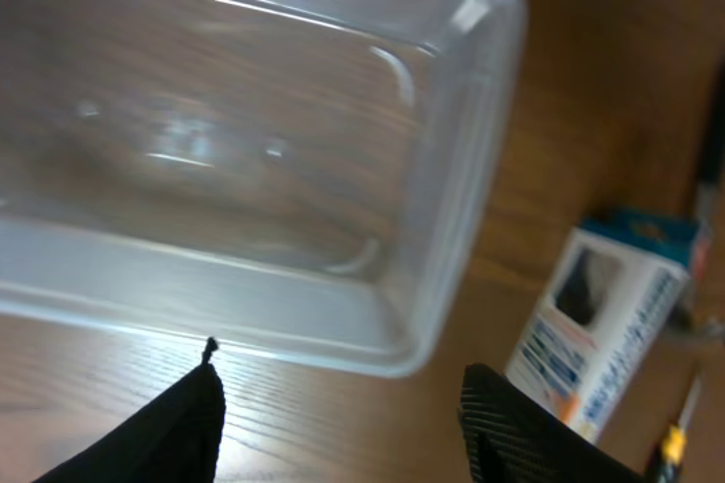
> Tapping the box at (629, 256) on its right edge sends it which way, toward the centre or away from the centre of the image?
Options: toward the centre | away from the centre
toward the centre
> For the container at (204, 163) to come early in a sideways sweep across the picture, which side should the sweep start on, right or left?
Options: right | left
left
